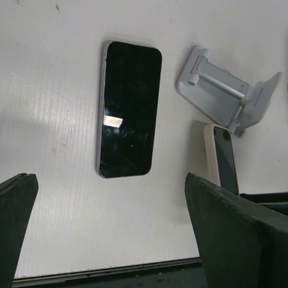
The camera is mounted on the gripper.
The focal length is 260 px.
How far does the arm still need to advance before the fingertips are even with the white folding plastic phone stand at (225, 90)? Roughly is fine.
20 cm in the pointing direction.
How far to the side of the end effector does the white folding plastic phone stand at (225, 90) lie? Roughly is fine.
Should be 15 cm right.
